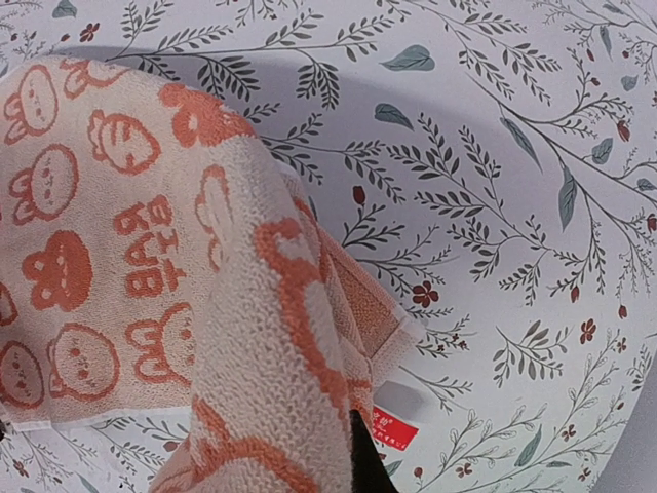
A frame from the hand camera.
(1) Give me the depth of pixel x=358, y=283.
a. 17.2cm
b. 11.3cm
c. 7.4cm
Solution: a
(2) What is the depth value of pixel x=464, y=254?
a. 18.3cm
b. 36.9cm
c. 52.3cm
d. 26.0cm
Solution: a
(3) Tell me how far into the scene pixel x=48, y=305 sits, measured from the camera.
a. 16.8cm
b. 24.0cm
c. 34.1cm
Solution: a
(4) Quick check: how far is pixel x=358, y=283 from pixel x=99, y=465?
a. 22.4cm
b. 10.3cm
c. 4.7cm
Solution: a
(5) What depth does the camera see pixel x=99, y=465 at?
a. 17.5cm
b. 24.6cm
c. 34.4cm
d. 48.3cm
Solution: a
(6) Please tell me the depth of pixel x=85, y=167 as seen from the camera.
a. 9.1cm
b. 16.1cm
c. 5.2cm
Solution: b
